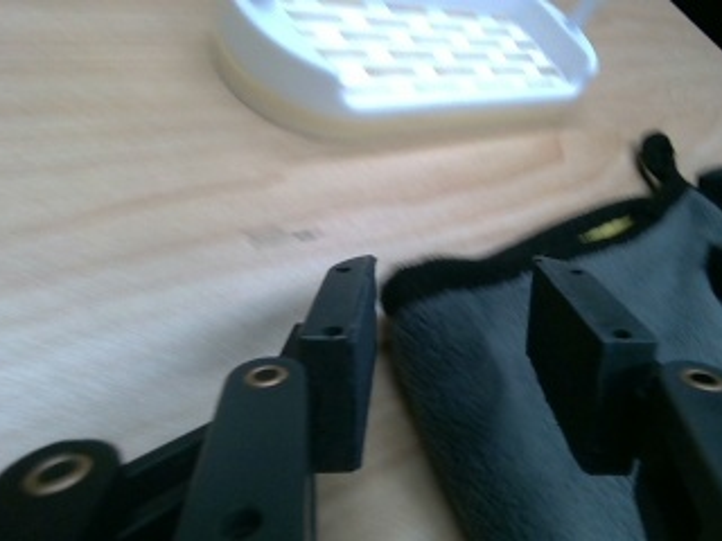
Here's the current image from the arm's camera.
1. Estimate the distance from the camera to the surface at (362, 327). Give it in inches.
3.1
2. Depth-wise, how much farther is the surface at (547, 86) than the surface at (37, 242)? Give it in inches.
3.7
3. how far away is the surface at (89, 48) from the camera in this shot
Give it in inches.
5.6
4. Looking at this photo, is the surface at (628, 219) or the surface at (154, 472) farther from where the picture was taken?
surface at (628, 219)
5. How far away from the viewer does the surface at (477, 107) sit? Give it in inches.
7.0
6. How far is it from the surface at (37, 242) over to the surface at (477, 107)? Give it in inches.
5.6
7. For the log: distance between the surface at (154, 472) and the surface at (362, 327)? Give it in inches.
1.4
